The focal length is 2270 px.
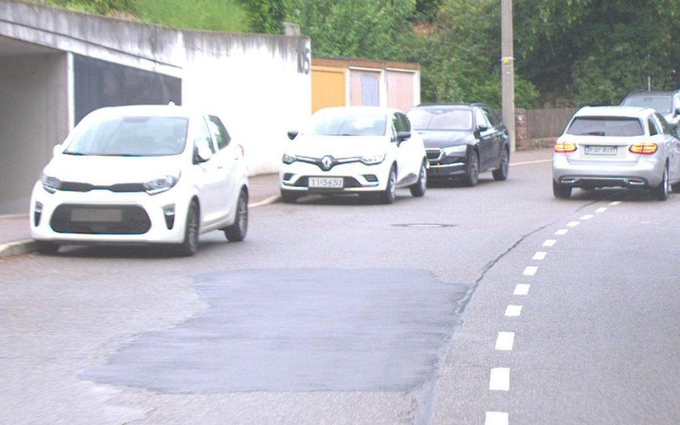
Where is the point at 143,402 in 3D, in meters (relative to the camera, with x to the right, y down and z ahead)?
(-1.04, 0.99, 12.02)

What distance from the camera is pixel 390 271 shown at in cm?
2113

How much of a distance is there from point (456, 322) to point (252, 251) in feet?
26.3

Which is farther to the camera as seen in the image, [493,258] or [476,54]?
[476,54]

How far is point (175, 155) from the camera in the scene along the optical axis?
72.4 ft

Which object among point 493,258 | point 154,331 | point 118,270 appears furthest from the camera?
point 493,258

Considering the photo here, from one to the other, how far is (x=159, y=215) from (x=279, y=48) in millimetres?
20896

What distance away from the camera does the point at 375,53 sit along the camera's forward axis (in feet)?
214

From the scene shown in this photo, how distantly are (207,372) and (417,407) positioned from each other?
5.94 feet

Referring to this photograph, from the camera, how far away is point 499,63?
70.4 meters

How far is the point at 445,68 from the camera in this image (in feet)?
231

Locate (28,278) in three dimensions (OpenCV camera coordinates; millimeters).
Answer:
(-2731, 581, 19947)

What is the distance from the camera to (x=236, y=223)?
78.0ft

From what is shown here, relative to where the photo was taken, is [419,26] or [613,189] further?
[419,26]

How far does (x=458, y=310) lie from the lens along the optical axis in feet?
56.8

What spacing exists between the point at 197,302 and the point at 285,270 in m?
3.23

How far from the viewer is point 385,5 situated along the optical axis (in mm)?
67787

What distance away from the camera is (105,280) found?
66.1ft

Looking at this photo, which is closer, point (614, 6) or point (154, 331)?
point (154, 331)

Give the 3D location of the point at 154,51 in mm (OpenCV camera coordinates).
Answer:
(-2950, -2537, 35968)

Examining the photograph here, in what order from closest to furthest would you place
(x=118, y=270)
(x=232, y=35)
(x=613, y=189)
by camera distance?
(x=118, y=270), (x=613, y=189), (x=232, y=35)

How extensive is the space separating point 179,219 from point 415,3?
4483cm

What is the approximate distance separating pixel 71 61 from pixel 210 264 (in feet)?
38.5
